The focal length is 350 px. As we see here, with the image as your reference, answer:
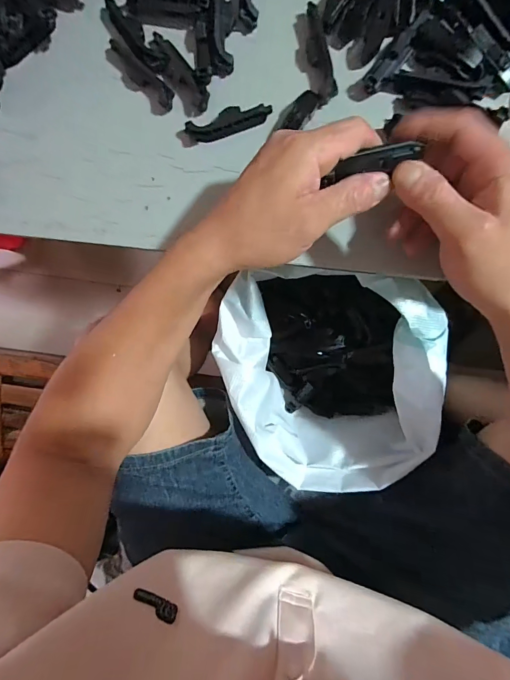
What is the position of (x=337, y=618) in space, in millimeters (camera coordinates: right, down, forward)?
(59, 201, 260)

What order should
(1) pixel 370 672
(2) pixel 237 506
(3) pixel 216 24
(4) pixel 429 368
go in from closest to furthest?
1. (1) pixel 370 672
2. (3) pixel 216 24
3. (4) pixel 429 368
4. (2) pixel 237 506

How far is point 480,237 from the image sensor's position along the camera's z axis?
0.680ft

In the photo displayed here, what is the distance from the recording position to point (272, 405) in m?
0.506

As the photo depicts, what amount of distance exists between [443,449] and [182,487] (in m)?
0.301

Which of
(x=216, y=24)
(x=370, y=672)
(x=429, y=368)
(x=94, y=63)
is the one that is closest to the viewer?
(x=370, y=672)

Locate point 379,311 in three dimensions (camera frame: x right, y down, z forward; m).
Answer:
(0.171, -0.039, 0.486)

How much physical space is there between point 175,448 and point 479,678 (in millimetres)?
294

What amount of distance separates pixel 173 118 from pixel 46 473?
324 mm

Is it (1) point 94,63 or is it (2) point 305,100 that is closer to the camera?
(2) point 305,100

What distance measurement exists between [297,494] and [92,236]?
1.463 feet

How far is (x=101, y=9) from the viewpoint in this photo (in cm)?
31.1

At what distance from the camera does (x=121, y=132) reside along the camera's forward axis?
326 millimetres

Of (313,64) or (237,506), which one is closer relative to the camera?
(313,64)

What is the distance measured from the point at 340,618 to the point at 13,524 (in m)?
0.249

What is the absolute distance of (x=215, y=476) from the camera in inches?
16.97

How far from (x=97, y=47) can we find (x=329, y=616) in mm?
511

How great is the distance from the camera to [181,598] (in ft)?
0.781

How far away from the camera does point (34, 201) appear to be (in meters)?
0.340

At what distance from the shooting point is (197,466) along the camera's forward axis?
1.357 ft

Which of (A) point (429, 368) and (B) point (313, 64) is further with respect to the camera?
(A) point (429, 368)

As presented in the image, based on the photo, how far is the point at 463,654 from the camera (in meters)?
0.235

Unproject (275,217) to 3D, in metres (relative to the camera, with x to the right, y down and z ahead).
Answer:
(0.013, -0.076, 0.218)
